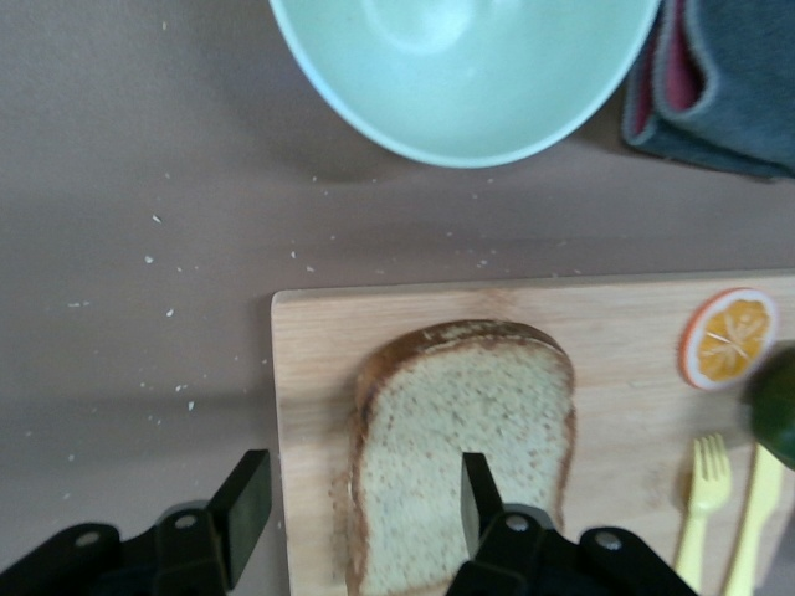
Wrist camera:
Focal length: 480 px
> Which thirds line could the avocado reach without crossing the centre of the frame: left or right?
right
> Which side should I shove the avocado from, left or right, so it slides out of the frame across the closer side edge?
left
> If each half of the frame held a separate inventory, which half's inventory, left or right, would be missing the wooden cutting board at (619, 325)?
left
